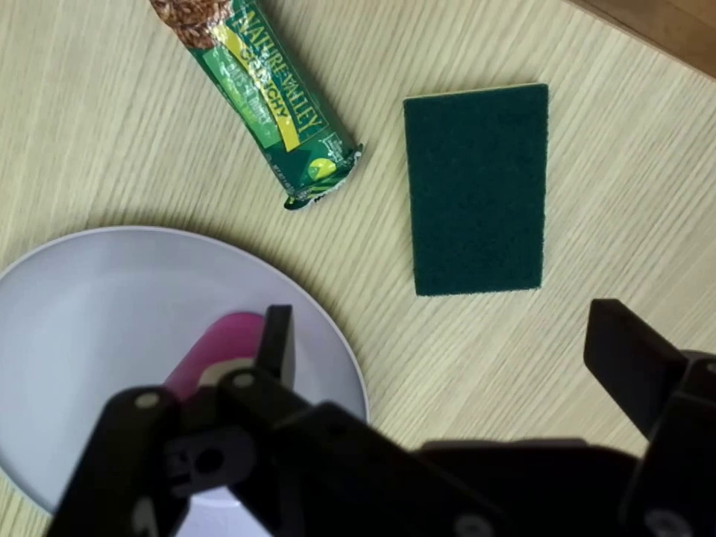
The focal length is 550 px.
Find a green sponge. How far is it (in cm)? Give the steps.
Location: (477, 131)
Endpoints: (475, 91), (487, 291)
Size in the image = √((487 - 475)² + (291 - 91)²) = 200 px
Physical size ≈ 10.7 cm
Distance = focal length × physical size / size in the image = 550 × 10.7 / 200 = 29.4 cm
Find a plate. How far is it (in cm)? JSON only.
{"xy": [92, 314], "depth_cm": 34.3}
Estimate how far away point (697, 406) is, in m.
0.099
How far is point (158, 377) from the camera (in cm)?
35.9
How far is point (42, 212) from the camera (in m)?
0.325
